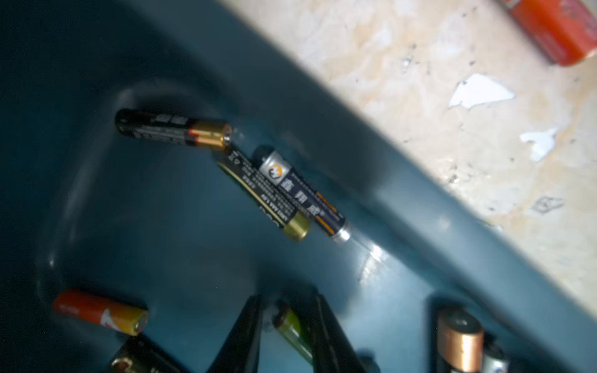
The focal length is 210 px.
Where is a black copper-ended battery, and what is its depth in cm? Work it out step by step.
Position in the image: (171, 128)
Edge pixels: (114, 121), (230, 137)
Span in the image = √((230 - 114)² + (137 - 121)²) = 117 px
Real span ≈ 4.7 cm
Depth = focal length × real span / span in the image = 210 × 4.7 / 117 = 8.4 cm
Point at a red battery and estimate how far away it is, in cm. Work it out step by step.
Position in the image: (123, 317)
Edge pixels: (56, 298), (146, 325)
Span in the image = √((146 - 56)² + (325 - 298)²) = 94 px
Real span ≈ 4.6 cm
Depth = focal length × real span / span in the image = 210 × 4.6 / 94 = 10.3 cm
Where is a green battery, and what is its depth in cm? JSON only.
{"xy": [289, 327], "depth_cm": 9.2}
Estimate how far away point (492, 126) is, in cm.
7.7
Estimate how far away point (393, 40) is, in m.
0.075
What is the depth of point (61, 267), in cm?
10.5
